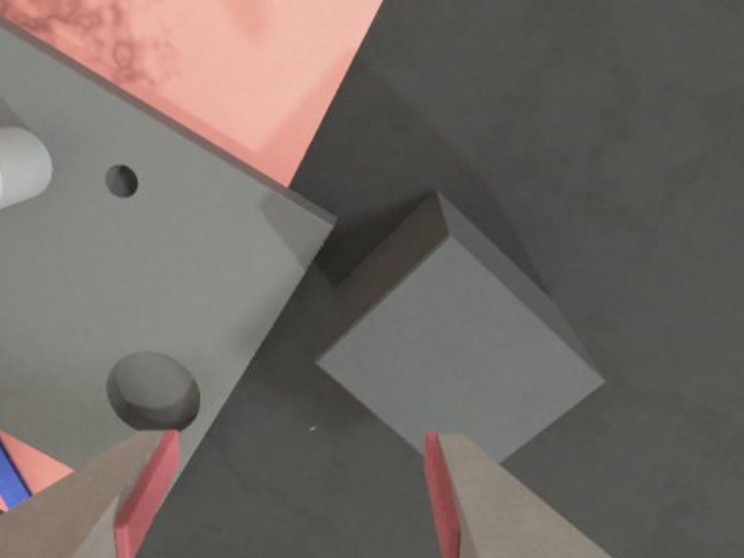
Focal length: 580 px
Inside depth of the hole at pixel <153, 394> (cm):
0.9 centimetres
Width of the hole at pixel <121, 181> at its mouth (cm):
1.2 centimetres
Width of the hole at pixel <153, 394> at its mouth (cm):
3.8 centimetres
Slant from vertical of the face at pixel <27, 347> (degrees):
90°
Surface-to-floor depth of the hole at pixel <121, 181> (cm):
1.1 centimetres
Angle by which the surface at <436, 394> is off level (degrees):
0°
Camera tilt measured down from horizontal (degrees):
69°
